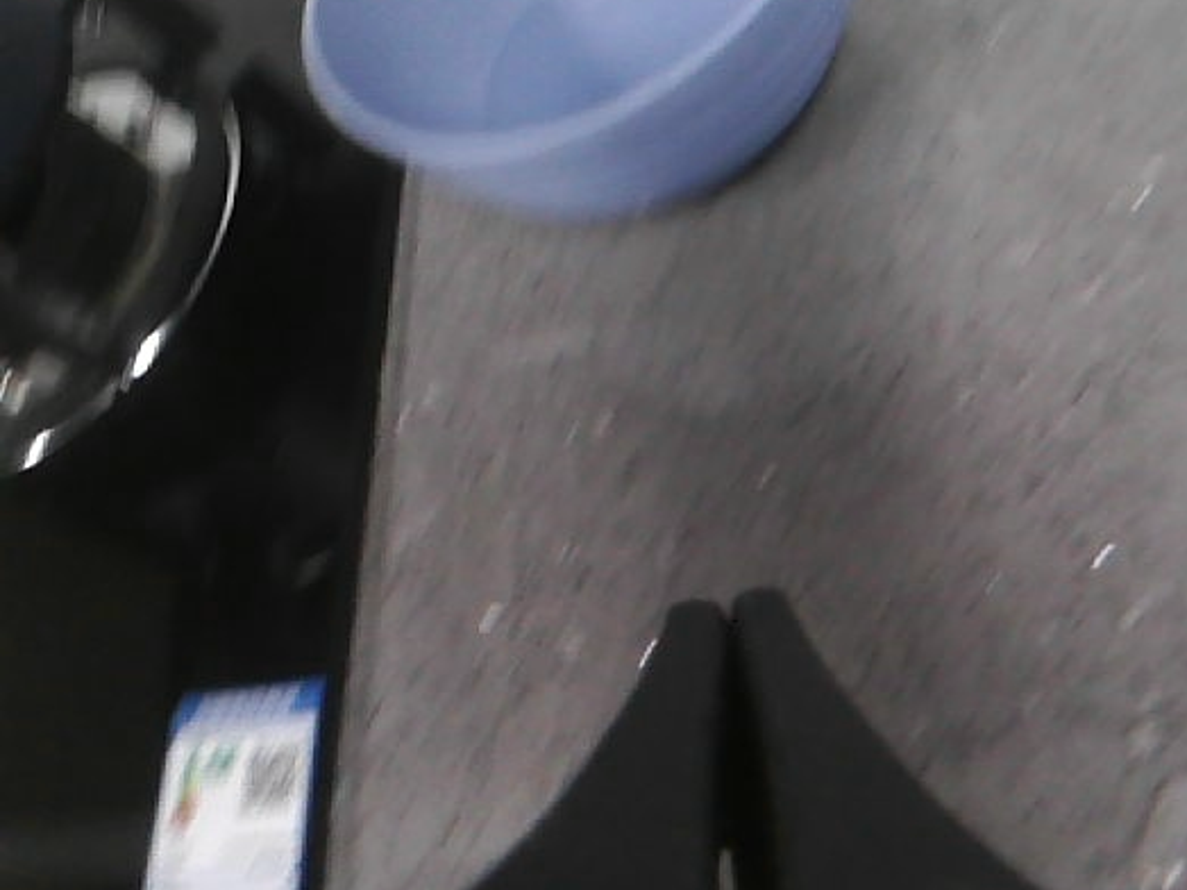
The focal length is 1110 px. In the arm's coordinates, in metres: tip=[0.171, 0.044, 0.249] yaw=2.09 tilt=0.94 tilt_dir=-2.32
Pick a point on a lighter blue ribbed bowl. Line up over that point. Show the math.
Lighter blue ribbed bowl: pixel (577, 37)
Where the gripper would land: (980, 827)
Gap right in the picture ≈ -0.090 m
Gap up in the picture ≈ 0.235 m
Picture right, in the arm's axes = (cos(yaw), sin(yaw)) = (cos(2.09), sin(2.09)) = (-0.496, 0.868)
Picture up, in the arm's axes = (-sin(yaw), cos(yaw)) = (-0.868, -0.496)
Move = gap right × picture right + gap up × picture up = -0.090 × (-0.496, 0.868) + 0.235 × (-0.868, -0.496) = (-0.159, -0.195) m
New position = tip + move = (0.171, 0.044) + (-0.159, -0.195) = (0.012, -0.151) m
Distance to move = √((-0.159)² + (-0.195)²) = 0.252 m
Lined up already (within 0.02 m)? 0.252 ≥ 0.02, so no
